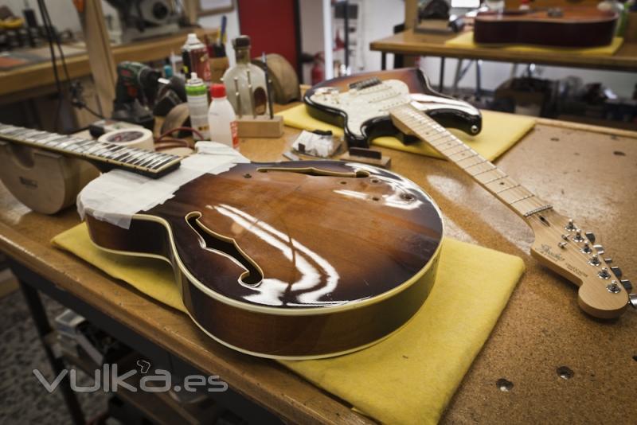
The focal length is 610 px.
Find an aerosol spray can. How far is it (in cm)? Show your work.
Position in the image: (197, 106)
Edge pixels: (193, 72), (202, 139)
Size in the image = sqrt((202 - 193)**2 + (139 - 72)**2) = 68 px
Actual size ~ 17.1 cm
Depth = focal length * actual size / size in the image = 610 * 17.1 / 68 = 153.4 cm
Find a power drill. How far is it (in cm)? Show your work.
Position in the image: (135, 93)
Edge pixels: (134, 123), (135, 62)
Size in the image = sqrt((135 - 134)**2 + (123 - 62)**2) = 61 px
Actual size ~ 16.7 cm
Depth = focal length * actual size / size in the image = 610 * 16.7 / 61 = 167.0 cm
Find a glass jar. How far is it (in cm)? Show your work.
Position in the image: (245, 82)
Edge pixels: (238, 37), (252, 115)
Size in the image = sqrt((252 - 238)**2 + (115 - 37)**2) = 79 px
Actual size ~ 22.2 cm
Depth = focal length * actual size / size in the image = 610 * 22.2 / 79 = 171.4 cm
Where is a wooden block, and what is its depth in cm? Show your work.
Position in the image: (368, 160)
Edge pixels: (339, 157), (391, 163)
Size in the image = sqrt((391 - 339)**2 + (163 - 157)**2) = 52 px
Actual size ~ 12.1 cm
Depth = focal length * actual size / size in the image = 610 * 12.1 / 52 = 141.9 cm
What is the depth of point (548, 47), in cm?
225.2
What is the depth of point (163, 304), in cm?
107.9
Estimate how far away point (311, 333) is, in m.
0.926
